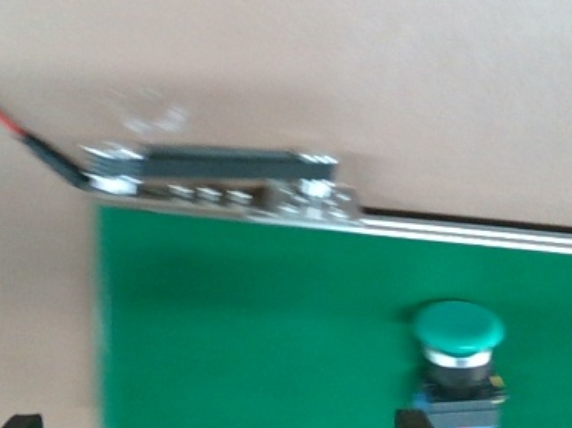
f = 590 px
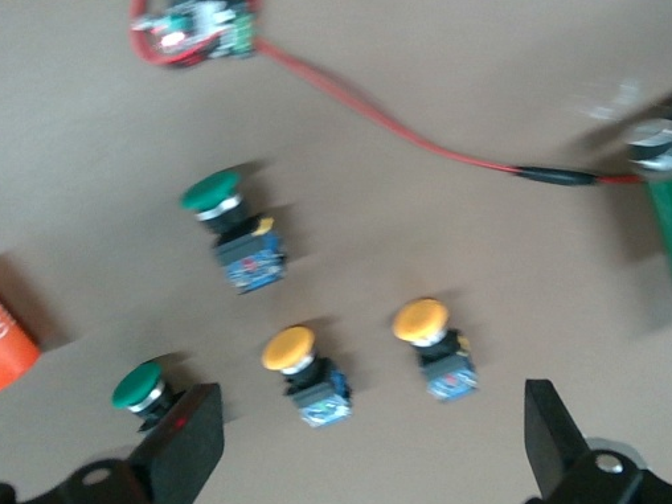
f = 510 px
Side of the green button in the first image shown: right.
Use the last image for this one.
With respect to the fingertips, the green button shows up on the left side of the frame.
